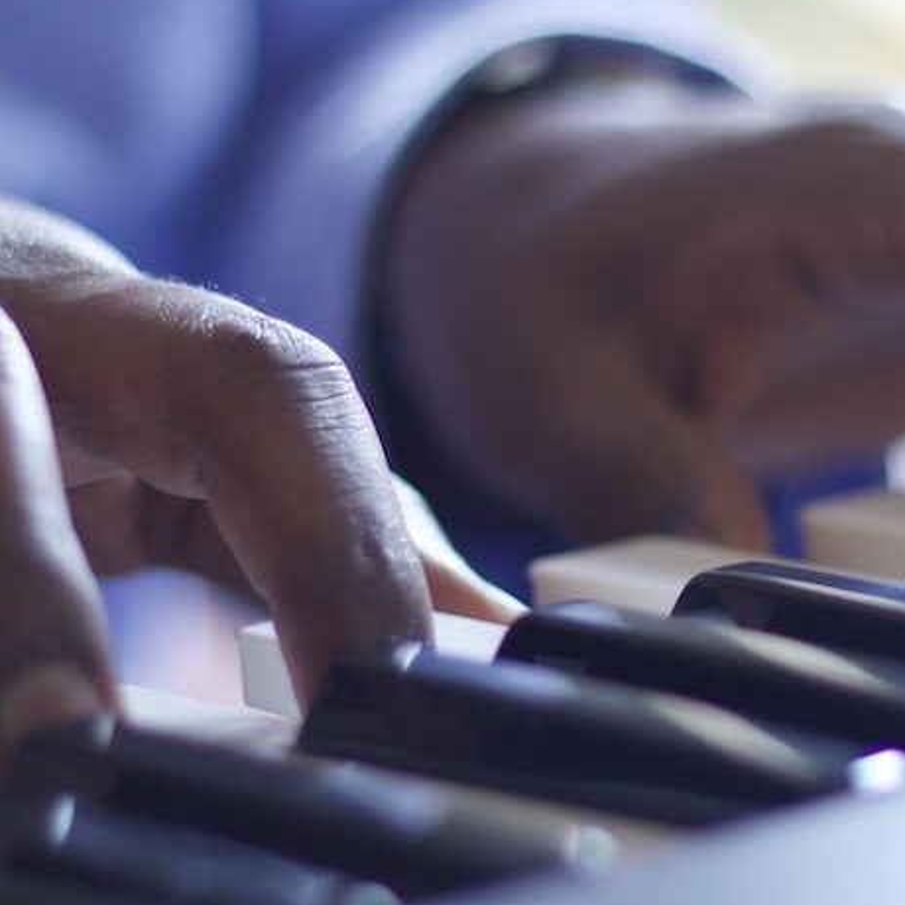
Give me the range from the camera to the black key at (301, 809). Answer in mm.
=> 479
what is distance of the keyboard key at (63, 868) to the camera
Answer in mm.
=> 472
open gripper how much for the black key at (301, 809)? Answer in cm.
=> 1.1
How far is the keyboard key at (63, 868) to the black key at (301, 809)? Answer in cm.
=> 3.0
